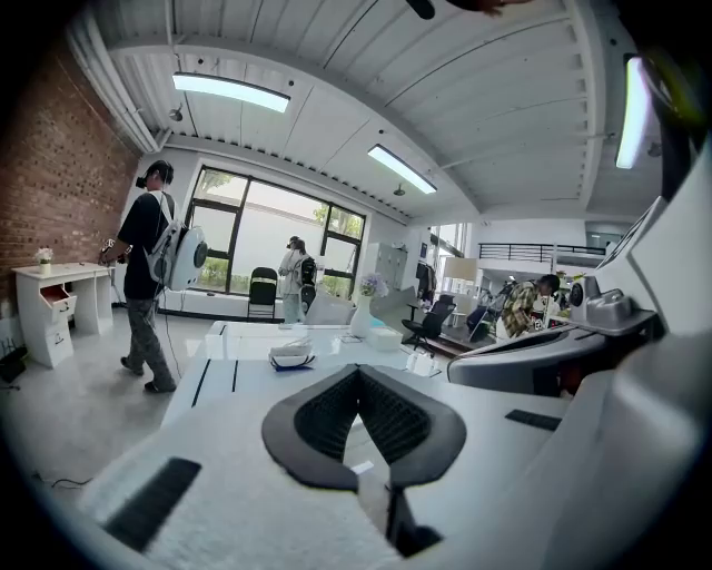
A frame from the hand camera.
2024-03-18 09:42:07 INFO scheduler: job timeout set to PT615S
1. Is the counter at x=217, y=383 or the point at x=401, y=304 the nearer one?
The counter at x=217, y=383, it seems.
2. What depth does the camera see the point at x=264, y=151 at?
Somewhere near 7.3 feet.
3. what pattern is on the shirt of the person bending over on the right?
plaid
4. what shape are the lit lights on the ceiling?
they're long, thin rectangles.
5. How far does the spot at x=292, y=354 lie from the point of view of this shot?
It's roughly 1.4 feet from the lens.
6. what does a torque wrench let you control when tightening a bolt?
how much torque is applied
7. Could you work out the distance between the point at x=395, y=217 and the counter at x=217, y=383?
Somewhere around 14.3 feet.
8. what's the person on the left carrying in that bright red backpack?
the backpack is white, not red
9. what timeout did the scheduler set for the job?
PT615S
